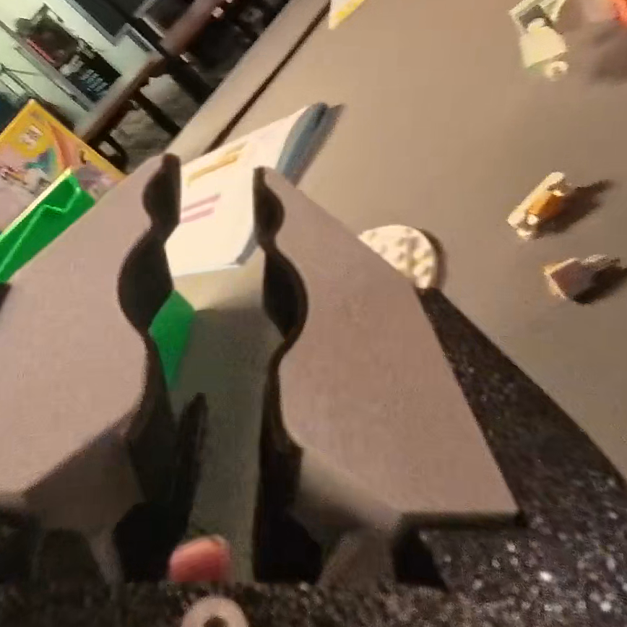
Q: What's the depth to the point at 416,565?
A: From the lens, the point at 416,565 is about 3 in away.
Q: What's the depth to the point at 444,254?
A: From the lens, the point at 444,254 is about 8 in away.
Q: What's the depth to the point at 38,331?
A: From the lens, the point at 38,331 is about 3 in away.
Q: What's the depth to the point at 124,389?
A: From the lens, the point at 124,389 is about 3 in away.
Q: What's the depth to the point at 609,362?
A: From the lens, the point at 609,362 is about 6 in away.
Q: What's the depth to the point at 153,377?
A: From the lens, the point at 153,377 is about 3 in away.
